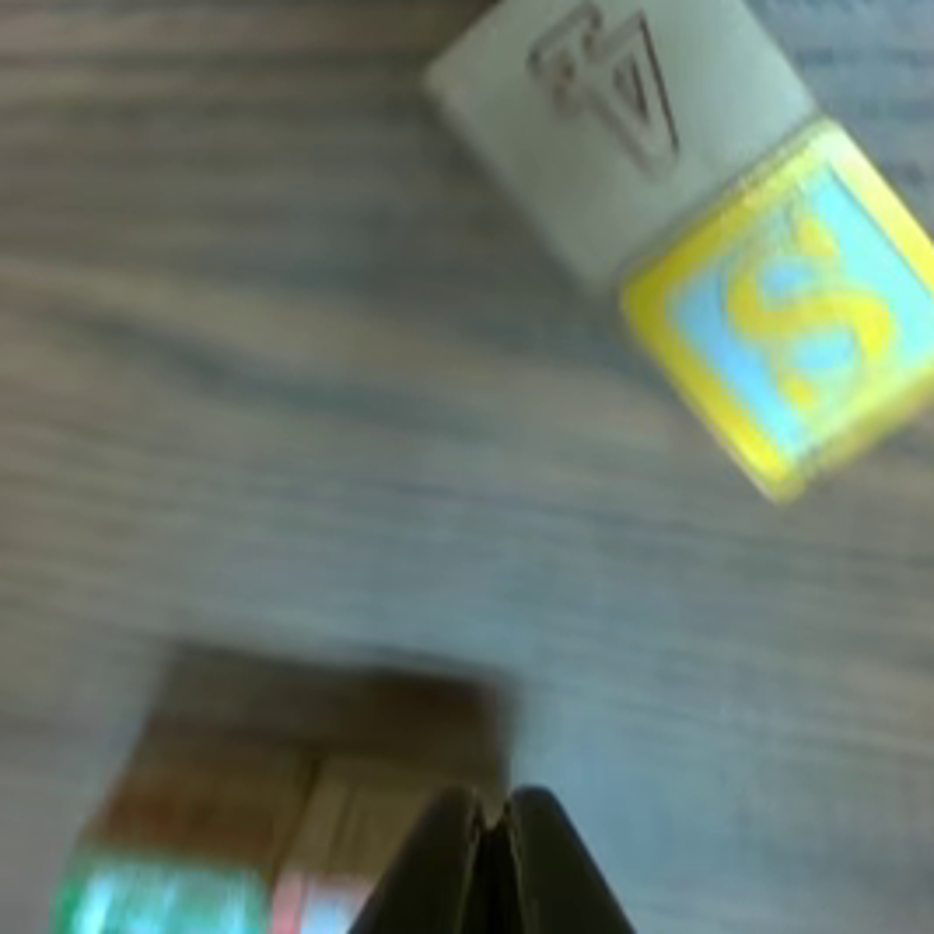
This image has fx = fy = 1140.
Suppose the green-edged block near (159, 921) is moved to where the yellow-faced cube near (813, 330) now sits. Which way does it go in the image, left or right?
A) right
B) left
A) right
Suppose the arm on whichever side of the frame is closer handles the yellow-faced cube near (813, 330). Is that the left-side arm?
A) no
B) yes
A) no
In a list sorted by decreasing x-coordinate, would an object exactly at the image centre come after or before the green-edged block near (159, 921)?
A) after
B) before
B) before
